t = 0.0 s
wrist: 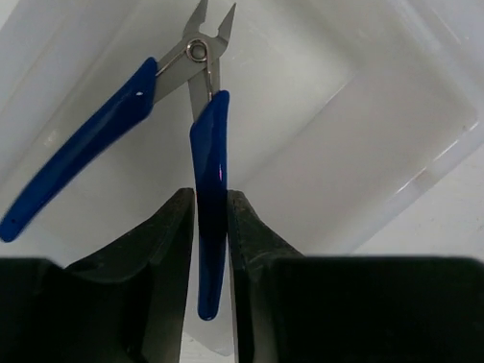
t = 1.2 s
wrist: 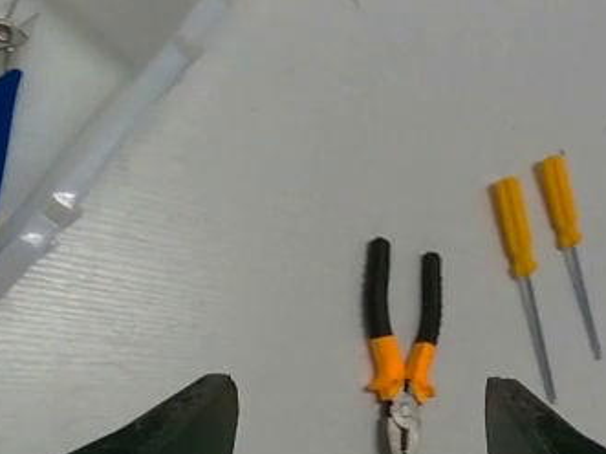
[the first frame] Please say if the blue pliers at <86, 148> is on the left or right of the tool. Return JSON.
{"estimate": "left"}
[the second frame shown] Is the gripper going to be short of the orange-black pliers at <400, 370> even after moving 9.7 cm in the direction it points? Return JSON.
{"estimate": true}
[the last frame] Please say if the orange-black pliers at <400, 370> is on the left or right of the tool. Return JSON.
{"estimate": "right"}
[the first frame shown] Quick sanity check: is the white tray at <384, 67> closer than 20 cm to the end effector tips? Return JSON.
{"estimate": true}
